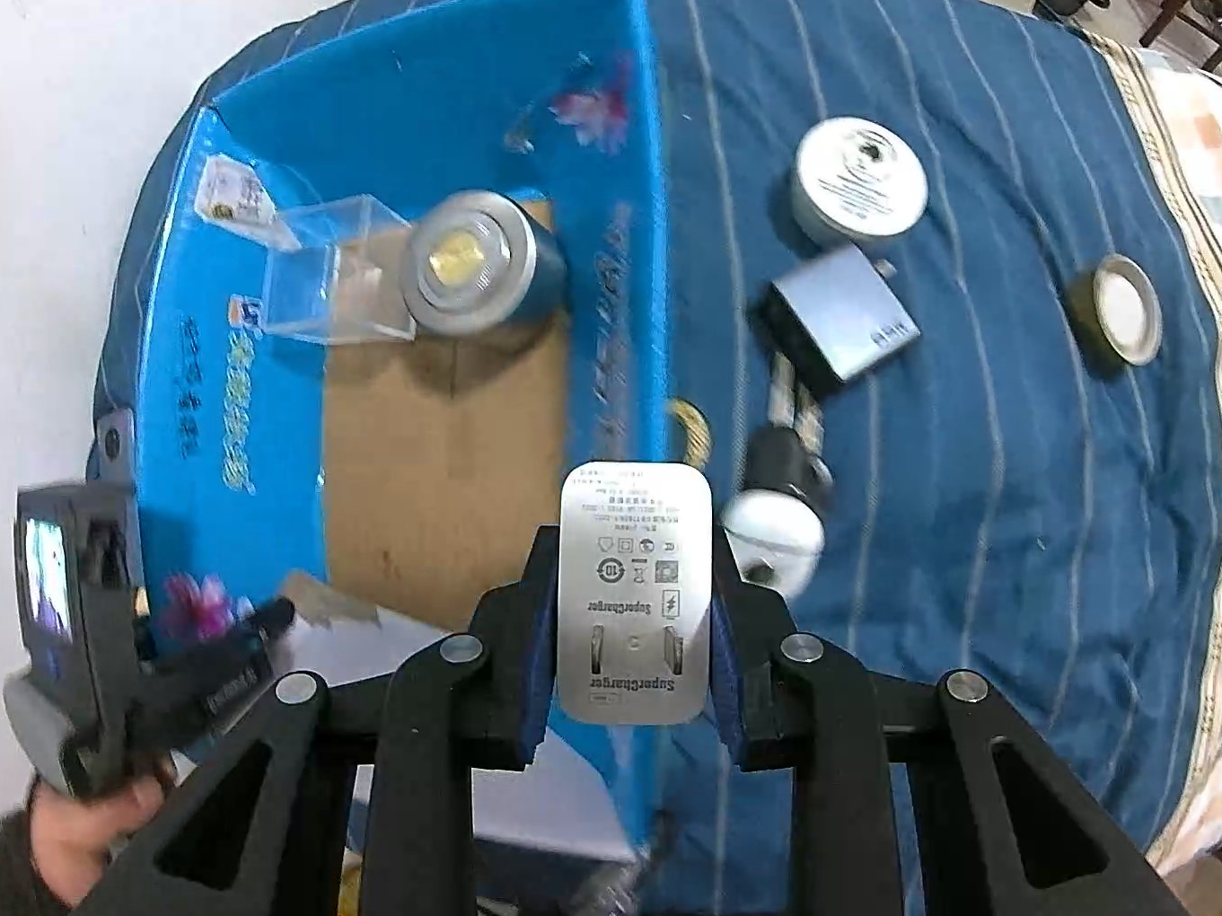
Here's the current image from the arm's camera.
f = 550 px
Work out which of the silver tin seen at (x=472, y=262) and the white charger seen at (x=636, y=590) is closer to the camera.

The white charger.

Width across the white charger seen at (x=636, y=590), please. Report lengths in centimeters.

2.8 cm.

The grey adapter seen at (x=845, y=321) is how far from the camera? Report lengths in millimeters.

238 mm.

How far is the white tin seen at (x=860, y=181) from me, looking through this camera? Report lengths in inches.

9.8 in.

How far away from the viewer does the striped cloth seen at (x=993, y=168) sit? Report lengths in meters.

0.263 m.

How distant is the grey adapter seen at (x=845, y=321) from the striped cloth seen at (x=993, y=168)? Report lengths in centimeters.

16.3 cm.

